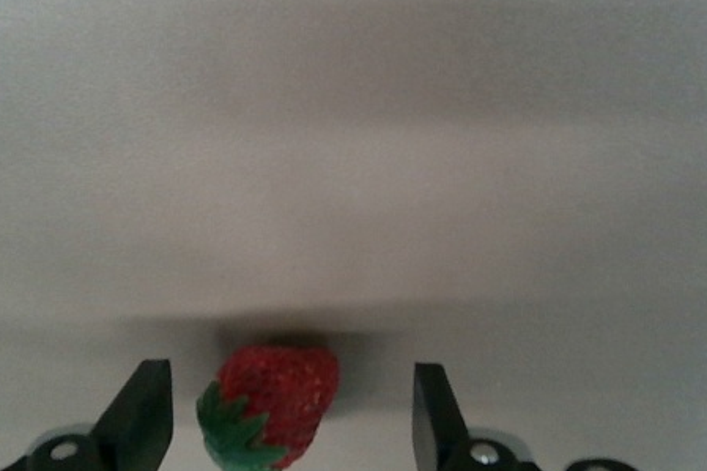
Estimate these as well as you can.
Prompt: width of the strawberry located at (x=266, y=400)? (Unit: centimetres) Number only.
Response: 3.0

